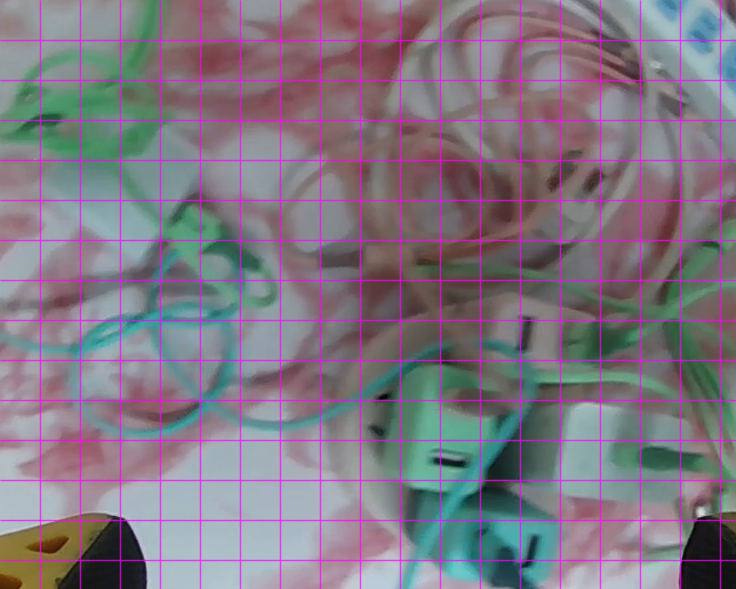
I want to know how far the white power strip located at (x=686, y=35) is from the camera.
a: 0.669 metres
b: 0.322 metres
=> b
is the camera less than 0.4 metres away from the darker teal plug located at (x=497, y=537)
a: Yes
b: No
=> a
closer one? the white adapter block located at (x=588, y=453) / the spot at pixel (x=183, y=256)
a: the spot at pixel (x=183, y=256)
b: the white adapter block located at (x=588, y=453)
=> b
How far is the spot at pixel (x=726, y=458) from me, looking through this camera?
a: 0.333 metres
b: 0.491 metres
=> a
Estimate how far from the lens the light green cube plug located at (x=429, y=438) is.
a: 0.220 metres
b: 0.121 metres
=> a
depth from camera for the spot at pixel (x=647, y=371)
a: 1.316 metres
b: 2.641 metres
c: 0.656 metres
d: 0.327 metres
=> d
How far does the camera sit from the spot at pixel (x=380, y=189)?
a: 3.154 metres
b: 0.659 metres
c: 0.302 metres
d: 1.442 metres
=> c
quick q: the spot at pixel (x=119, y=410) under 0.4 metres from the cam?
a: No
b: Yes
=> b
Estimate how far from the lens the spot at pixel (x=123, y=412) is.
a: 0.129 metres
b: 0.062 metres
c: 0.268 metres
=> c
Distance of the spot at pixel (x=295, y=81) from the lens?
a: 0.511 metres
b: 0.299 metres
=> b
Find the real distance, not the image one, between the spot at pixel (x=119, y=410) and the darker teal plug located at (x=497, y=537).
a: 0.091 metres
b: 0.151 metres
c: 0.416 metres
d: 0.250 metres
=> b
